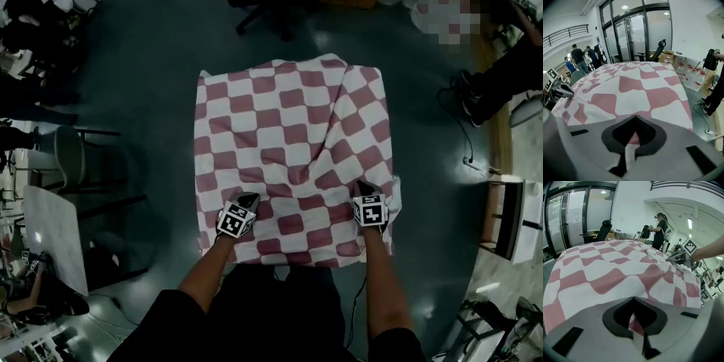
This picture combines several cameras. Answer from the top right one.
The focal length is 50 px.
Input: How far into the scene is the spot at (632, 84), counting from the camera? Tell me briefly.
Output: Maybe 0.19 meters.
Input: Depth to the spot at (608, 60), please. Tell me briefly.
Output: Roughly 3.19 meters.
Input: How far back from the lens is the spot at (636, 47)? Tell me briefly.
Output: Somewhere near 2.10 meters.
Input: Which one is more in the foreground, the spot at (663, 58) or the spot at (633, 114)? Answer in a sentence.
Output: It looks like the spot at (633, 114) is nearer.
